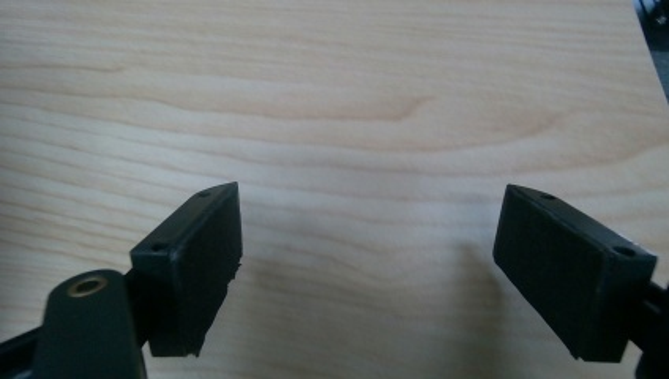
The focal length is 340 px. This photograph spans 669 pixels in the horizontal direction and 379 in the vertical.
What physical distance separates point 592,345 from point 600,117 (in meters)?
0.105

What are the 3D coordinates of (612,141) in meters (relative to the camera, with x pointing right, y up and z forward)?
(0.106, 0.018, 0.129)

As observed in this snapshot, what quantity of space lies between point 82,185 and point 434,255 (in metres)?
0.129

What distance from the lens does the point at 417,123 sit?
0.439 feet

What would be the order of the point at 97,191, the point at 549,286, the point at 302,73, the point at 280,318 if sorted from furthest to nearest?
the point at 302,73
the point at 97,191
the point at 280,318
the point at 549,286

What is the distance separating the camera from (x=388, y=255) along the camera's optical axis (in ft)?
0.366

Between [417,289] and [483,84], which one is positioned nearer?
[417,289]

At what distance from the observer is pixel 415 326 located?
0.335ft

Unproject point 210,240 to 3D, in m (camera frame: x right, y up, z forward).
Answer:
(-0.028, -0.012, 0.077)

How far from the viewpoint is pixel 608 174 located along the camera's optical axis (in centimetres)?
12.3

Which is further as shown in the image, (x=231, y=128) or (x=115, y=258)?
(x=231, y=128)

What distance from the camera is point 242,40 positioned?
0.519 feet

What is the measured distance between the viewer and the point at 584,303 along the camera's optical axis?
0.216 feet

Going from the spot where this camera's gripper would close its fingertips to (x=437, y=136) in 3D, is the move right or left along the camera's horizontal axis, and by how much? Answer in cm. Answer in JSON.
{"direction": "right", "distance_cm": 3.1}

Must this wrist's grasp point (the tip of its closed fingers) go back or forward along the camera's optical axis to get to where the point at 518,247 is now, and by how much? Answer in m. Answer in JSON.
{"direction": "back", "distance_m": 0.028}

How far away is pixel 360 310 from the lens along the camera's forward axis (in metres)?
0.104

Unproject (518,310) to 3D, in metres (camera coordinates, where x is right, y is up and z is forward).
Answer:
(0.056, -0.037, 0.104)

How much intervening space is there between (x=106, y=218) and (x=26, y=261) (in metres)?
0.028

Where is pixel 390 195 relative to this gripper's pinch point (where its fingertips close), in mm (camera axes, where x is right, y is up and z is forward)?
(11, 4, 8)

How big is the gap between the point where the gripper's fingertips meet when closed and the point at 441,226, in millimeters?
28

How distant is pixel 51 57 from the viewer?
15.9 cm

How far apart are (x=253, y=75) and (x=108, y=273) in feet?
0.352

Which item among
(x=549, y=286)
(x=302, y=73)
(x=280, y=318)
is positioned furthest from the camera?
(x=302, y=73)

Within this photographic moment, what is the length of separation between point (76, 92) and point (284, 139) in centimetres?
9.7

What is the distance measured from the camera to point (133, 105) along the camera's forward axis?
5.64 inches

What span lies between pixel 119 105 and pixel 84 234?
0.057m
